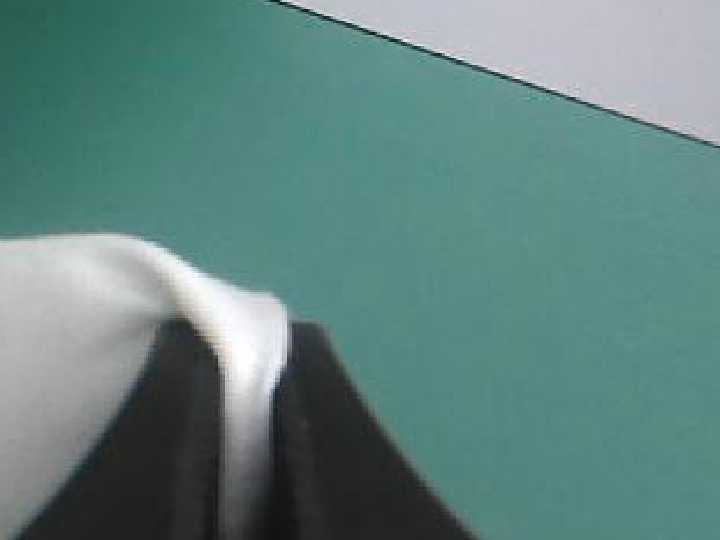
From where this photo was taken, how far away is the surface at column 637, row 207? 0.482m
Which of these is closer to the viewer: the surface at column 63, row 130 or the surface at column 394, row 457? the surface at column 394, row 457
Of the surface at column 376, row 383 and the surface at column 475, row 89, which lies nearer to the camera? the surface at column 376, row 383
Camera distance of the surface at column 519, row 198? 0.464m
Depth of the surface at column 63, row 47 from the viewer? 0.429m
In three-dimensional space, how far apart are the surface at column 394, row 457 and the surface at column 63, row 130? 0.340m
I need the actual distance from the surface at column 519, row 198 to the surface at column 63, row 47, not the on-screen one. 0.189m
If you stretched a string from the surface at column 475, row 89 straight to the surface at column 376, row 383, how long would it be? 0.146m
